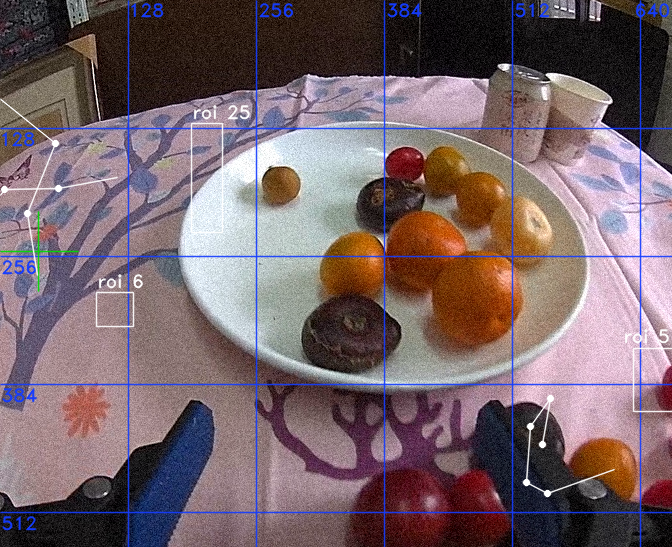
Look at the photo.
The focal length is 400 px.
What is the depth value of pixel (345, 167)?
324mm
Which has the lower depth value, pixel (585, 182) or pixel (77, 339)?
pixel (77, 339)
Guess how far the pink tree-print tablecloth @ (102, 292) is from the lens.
240mm
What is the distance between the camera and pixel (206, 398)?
187mm
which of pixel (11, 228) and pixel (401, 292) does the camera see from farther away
pixel (11, 228)
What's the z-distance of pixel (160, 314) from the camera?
226mm
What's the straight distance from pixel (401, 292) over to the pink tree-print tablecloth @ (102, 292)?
197mm
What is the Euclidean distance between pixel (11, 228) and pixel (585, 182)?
573mm
